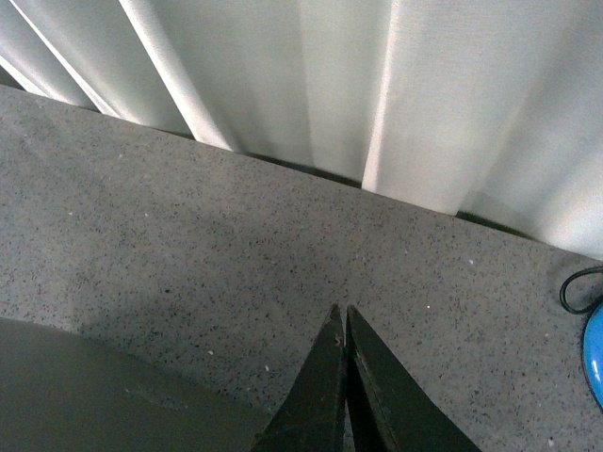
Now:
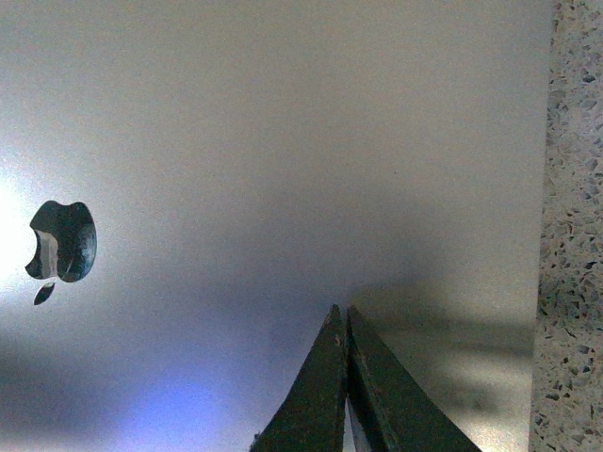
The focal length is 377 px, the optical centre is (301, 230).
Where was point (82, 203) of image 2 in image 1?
out of view
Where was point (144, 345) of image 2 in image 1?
out of view
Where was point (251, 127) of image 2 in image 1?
out of view
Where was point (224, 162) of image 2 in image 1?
out of view
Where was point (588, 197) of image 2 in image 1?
out of view
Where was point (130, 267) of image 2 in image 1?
out of view
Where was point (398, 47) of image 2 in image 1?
out of view
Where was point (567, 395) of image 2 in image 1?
out of view
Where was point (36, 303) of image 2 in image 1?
out of view
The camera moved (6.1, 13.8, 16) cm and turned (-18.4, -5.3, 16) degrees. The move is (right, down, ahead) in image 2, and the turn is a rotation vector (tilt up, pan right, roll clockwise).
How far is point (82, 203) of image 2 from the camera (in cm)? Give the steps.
Match in image 1: out of view, so can't triangulate
Depth by eye ≈ 11.0 cm
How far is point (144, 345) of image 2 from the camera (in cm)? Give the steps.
Match in image 1: out of view, so can't triangulate
Depth by eye ≈ 10.7 cm
